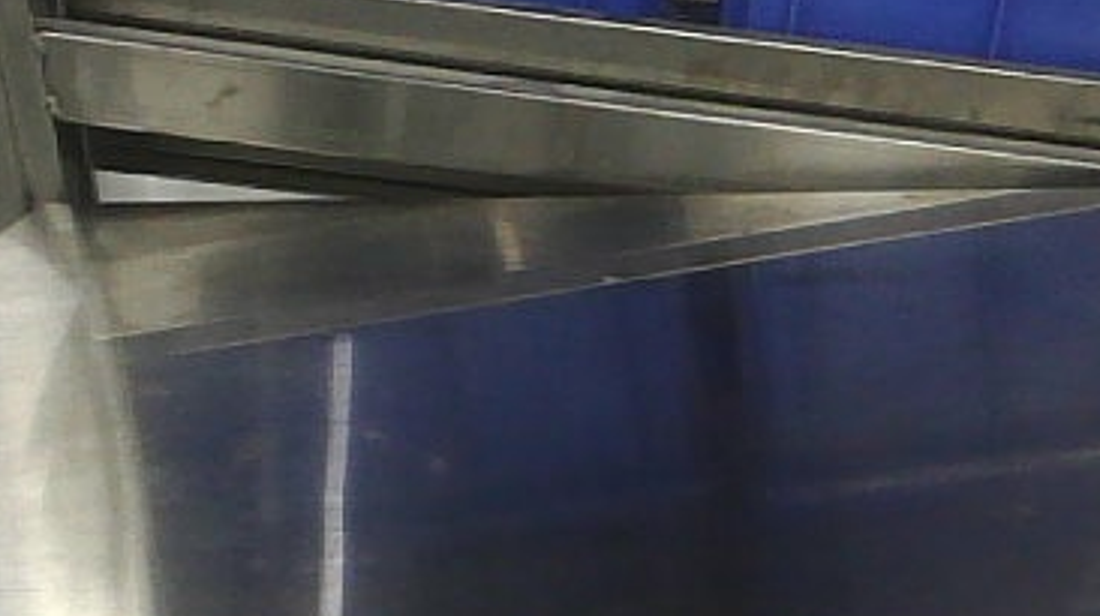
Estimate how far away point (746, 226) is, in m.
0.68
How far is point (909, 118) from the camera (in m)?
0.71
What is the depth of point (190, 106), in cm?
66.1
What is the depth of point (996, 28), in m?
0.72
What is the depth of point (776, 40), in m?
0.72
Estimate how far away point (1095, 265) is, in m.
0.77
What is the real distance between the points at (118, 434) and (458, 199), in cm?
20.8
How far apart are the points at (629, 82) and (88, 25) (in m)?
0.25
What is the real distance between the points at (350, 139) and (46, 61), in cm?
13.5
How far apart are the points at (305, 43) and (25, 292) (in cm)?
17.2
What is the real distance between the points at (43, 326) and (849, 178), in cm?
37.9
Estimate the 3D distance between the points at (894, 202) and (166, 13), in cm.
35.1
